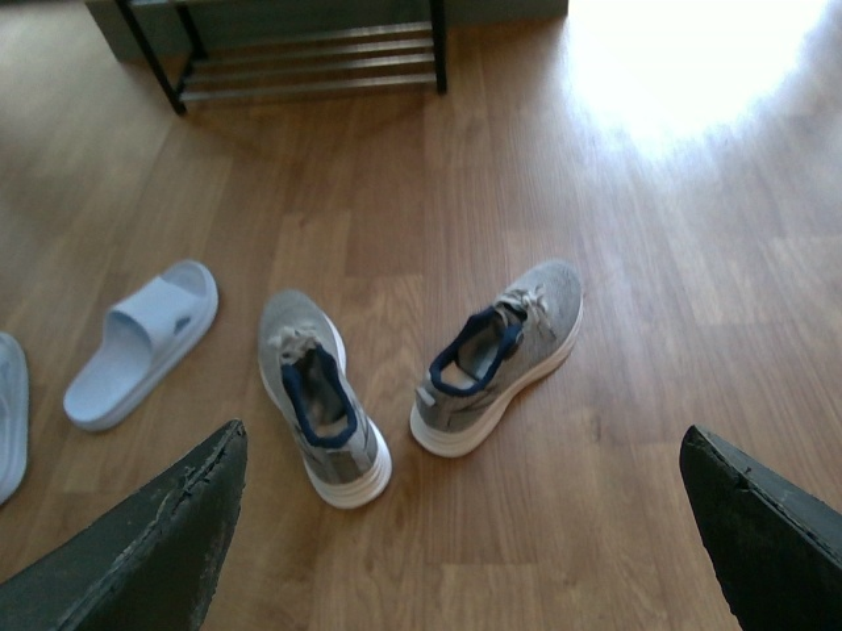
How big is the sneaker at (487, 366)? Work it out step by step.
Physical size ≈ 26.0 cm
Endpoints: (416, 437), (578, 278)
Apparent size = sqrt((578 - 416)^2 + (437 - 278)^2) = 227 px
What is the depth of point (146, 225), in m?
0.793
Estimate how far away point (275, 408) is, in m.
0.603
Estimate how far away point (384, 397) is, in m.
0.599
